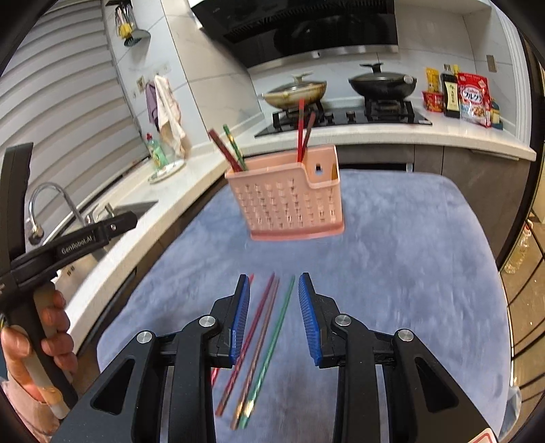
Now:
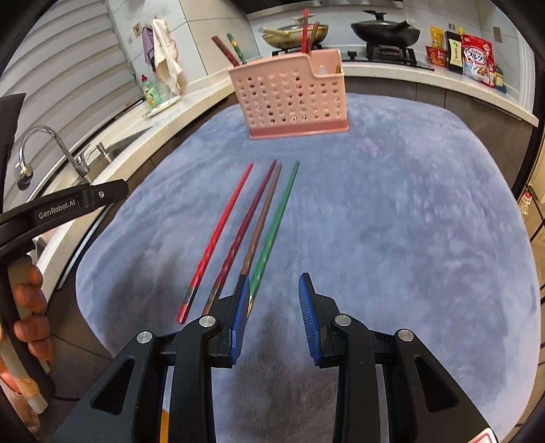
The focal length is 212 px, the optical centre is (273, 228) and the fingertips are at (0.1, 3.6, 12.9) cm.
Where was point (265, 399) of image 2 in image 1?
out of view
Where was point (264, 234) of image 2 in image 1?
[263, 351]
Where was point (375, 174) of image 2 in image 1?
[363, 292]
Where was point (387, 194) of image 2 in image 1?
[369, 315]
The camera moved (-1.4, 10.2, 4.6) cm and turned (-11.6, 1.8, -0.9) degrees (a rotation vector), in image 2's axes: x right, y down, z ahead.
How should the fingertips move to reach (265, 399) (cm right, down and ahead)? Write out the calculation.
In image 1: out of view, so can't triangulate
Estimated depth ~ 12.1 cm
Right of the camera ~ -0.6 cm
Down from the camera ~ 12.9 cm
From the fingertips = (right, down, depth) - fingertips = (-0.6, 12.9, 12.1) - (0.1, 3.6, 12.9) = (-0.7, 9.3, -0.8) cm
If I closed now, would that point be between the fingertips? no
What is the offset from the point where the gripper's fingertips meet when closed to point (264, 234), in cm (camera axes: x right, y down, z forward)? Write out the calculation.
In image 1: (263, 351)
Lens distortion: too large to triangulate
Estimated depth ~ 22.1 cm
Right of the camera = (x - centre x) * depth / focal length = (264 - 273) * 22.1 / 212 = -0.9 cm
Down from the camera = (y - centre y) * depth / focal length = (234 - 228) * 22.1 / 212 = 0.6 cm
From the fingertips = (right, down, depth) - fingertips = (-0.9, 0.6, 22.1) - (0.1, 3.6, 12.9) = (-1.0, -3.0, 9.2) cm
If I closed now, would that point be between the fingertips? no
